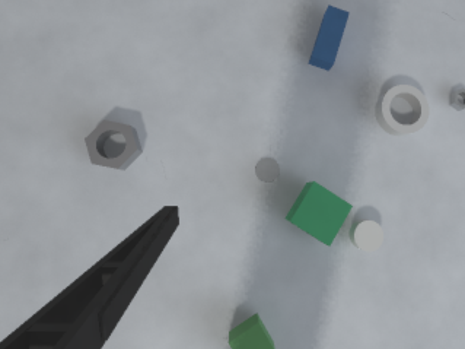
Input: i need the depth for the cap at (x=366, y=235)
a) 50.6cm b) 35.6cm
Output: b)
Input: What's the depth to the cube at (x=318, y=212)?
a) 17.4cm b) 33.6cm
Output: b)
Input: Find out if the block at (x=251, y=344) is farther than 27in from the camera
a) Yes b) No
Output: b)
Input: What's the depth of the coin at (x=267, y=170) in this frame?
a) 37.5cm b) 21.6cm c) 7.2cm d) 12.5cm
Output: a)
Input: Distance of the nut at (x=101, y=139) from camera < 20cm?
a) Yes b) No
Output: b)
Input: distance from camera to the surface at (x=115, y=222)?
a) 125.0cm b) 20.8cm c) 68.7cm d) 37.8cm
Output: d)
